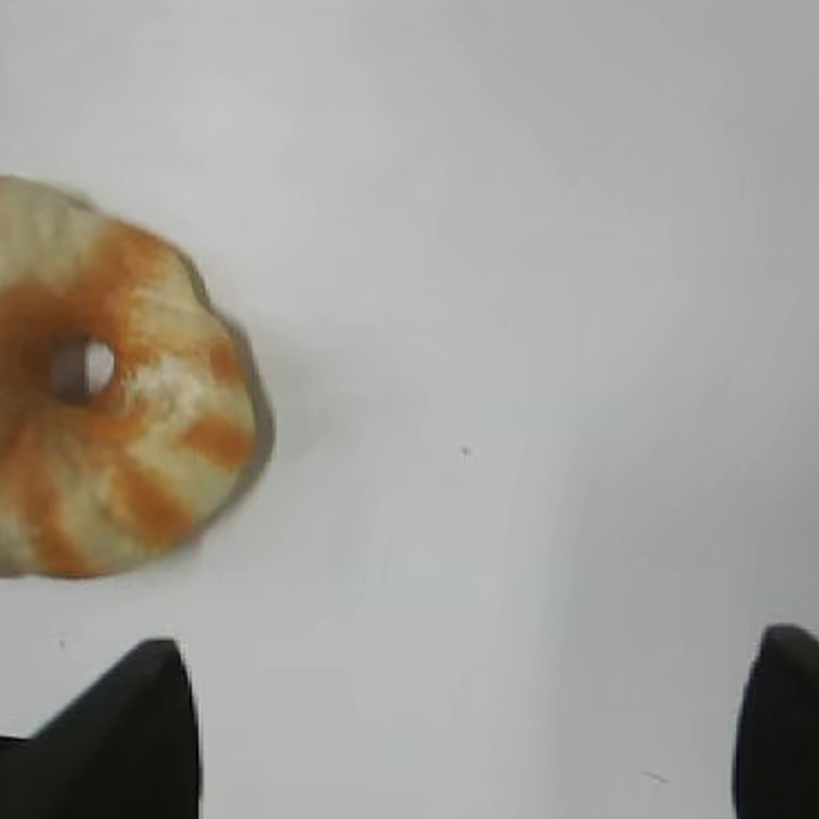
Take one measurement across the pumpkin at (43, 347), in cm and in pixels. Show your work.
Actual size ~ 10.0 cm
Edge pixels: (43, 184), (43, 576)
Size in pixels = 576 - 184 = 392 px
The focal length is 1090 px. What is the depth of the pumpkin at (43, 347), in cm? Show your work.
Distance from the camera = focal length * actual size / size in pixels = 1090 * 10.0 / 392 = 27.8 cm
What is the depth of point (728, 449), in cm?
30.2
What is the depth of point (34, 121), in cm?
29.1
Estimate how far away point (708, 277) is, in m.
0.29
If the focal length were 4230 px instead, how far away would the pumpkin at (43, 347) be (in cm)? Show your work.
Distance from the camera = focal length * actual size / size in pixels = 4230 * 10.0 / 392 = 107.9 cm
